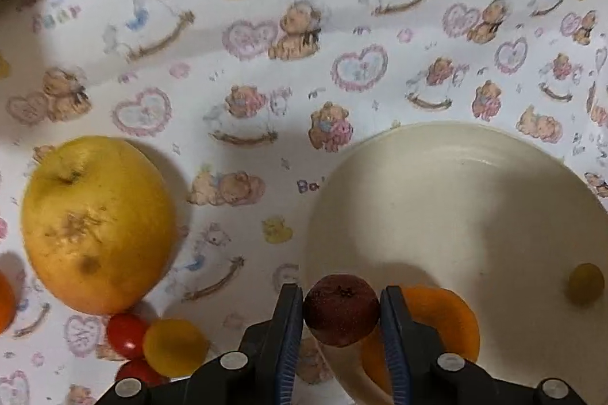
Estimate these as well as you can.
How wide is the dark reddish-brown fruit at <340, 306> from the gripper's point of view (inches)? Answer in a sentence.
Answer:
The dark reddish-brown fruit at <340, 306> is approximately 1.0 in in width.
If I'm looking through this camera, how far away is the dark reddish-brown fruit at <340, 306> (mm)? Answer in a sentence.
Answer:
The z-distance from the camera to the dark reddish-brown fruit at <340, 306> is 118 mm.
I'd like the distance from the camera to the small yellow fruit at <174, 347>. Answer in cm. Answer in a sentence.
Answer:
The camera sees the small yellow fruit at <174, 347> at a depth of 13.6 cm.
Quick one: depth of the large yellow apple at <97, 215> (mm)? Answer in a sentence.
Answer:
Along the camera's viewing axis, the large yellow apple at <97, 215> is 122 mm out.
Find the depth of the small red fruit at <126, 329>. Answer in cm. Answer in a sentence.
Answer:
The distance from the camera to the small red fruit at <126, 329> is 14.1 cm.
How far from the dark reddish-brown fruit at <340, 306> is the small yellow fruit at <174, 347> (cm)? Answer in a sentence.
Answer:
Measured point to point, the small yellow fruit at <174, 347> and the dark reddish-brown fruit at <340, 306> are 8.1 cm apart.
